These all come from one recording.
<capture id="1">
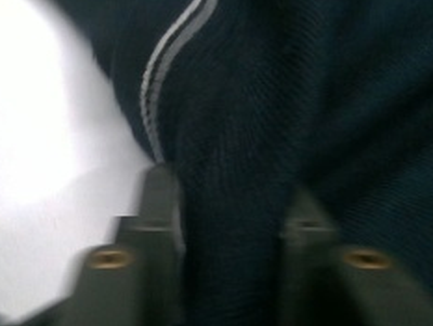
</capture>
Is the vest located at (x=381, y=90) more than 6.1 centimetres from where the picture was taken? Yep.
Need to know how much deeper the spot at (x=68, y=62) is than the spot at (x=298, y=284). 7 centimetres.
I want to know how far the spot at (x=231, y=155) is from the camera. 10 centimetres.
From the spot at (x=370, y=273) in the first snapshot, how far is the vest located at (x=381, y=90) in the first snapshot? 8 centimetres.
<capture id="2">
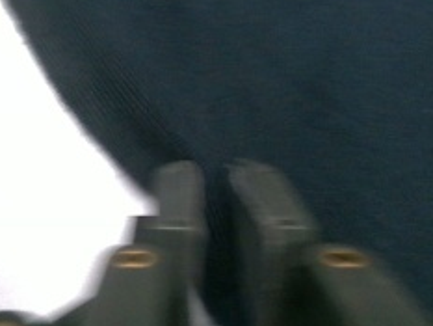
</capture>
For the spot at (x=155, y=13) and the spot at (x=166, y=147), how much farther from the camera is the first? 3 centimetres.
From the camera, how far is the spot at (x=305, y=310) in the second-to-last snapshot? 8 centimetres.
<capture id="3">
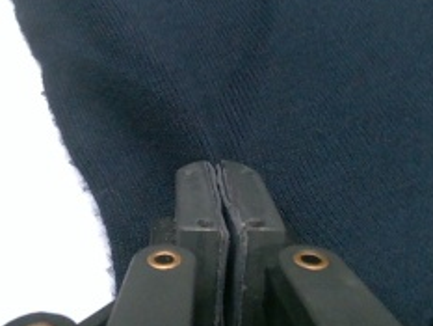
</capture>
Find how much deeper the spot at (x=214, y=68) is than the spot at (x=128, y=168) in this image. 2 centimetres.
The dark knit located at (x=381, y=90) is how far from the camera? 13 centimetres.
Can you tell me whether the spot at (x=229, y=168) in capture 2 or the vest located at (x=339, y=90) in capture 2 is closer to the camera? The spot at (x=229, y=168) in capture 2.
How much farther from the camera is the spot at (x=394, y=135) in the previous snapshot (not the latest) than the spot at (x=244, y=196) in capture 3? 3 centimetres.
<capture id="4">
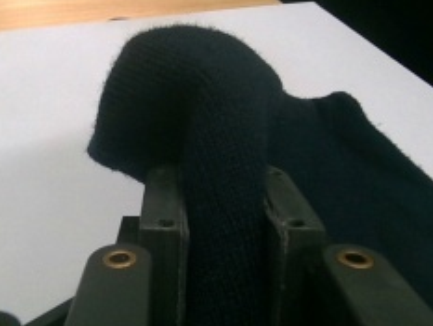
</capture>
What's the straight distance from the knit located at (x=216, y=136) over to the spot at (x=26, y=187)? 15 centimetres.
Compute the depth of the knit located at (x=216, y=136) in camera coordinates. 9 centimetres.
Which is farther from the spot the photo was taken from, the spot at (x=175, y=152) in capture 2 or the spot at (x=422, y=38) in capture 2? The spot at (x=422, y=38) in capture 2.
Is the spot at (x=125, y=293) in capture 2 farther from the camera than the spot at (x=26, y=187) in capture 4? Nope.
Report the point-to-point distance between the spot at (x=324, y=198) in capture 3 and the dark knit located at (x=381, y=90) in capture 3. 5 centimetres.
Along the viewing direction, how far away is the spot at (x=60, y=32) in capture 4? 31 centimetres.
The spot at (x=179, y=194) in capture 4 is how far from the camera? 9 centimetres.
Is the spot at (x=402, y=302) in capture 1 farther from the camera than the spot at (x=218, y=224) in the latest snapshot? Nope.
